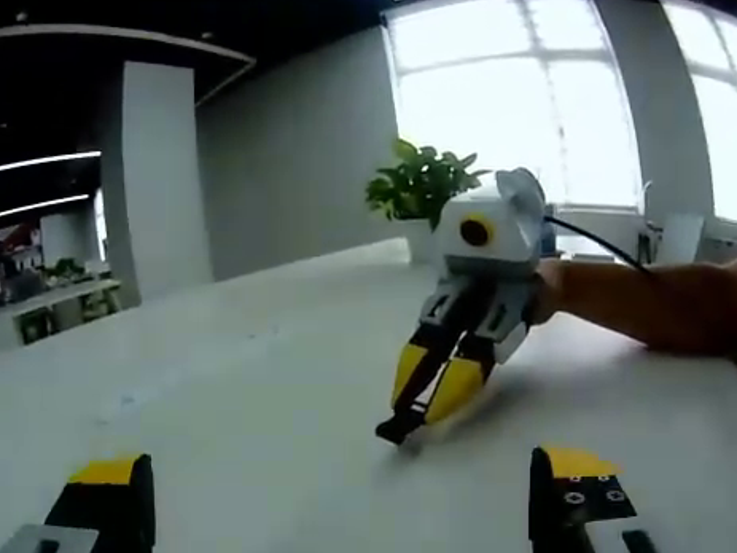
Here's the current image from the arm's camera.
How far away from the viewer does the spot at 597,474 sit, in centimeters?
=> Around 7.0 cm.
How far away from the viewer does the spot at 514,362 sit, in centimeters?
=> Around 30.8 cm.
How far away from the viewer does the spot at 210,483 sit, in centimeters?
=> Around 16.9 cm.
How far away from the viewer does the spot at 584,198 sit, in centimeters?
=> Around 186.9 cm.
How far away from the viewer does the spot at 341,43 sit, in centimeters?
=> Around 232.7 cm.
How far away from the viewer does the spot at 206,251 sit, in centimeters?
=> Around 264.0 cm.
